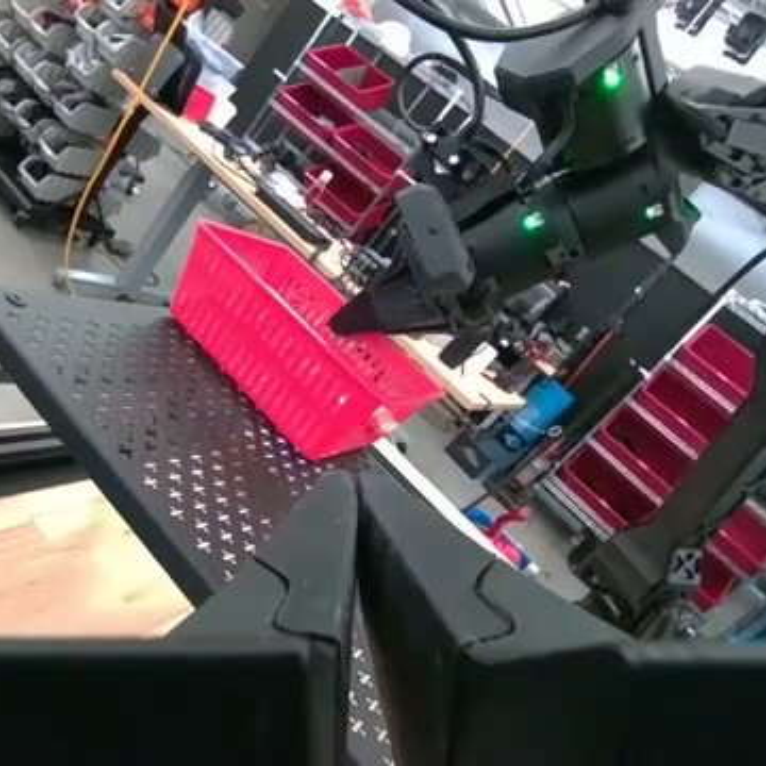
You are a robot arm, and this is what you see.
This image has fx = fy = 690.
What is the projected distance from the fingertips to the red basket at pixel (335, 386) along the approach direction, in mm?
~234 mm
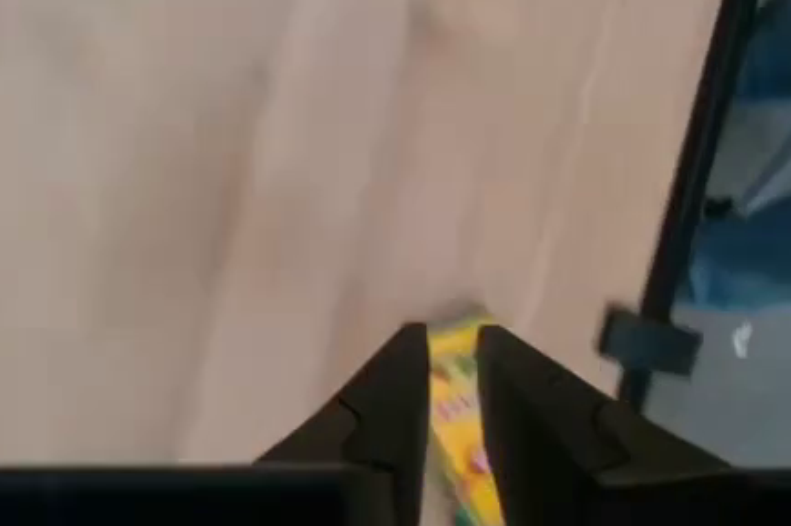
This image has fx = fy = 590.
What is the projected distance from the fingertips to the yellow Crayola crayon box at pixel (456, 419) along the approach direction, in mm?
~111 mm
